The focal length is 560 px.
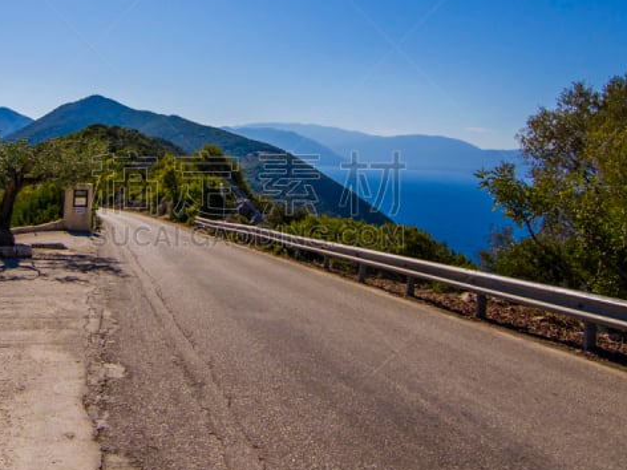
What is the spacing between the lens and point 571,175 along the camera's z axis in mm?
9677

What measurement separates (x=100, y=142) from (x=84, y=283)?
879 cm

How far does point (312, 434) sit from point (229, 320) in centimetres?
386

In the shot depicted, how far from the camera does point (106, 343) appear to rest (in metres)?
6.19

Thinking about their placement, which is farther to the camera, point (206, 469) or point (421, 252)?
point (421, 252)

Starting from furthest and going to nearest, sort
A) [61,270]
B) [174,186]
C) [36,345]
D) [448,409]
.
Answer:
[174,186], [61,270], [36,345], [448,409]

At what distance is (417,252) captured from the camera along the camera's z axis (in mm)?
15336

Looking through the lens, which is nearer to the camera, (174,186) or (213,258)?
(213,258)

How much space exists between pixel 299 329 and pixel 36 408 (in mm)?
3729

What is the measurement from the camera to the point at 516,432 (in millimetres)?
4330

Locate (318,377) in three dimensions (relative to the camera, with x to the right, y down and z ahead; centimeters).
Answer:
(2, 132, 531)

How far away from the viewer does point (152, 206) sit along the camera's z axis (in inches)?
1711

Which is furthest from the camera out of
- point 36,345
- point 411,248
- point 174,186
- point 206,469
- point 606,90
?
point 174,186

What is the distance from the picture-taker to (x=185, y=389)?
15.5 ft

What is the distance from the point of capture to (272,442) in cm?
380

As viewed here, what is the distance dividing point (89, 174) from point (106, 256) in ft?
8.92

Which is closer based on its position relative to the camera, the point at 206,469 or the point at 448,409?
the point at 206,469

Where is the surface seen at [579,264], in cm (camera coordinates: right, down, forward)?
(413, 45, 938)

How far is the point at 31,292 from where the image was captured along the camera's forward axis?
30.3ft

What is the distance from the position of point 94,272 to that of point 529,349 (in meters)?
9.09

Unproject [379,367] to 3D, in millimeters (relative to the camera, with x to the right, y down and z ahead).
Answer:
(632, 1316, 5798)

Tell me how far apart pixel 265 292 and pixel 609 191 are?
5.85m

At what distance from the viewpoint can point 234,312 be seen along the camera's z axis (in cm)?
824
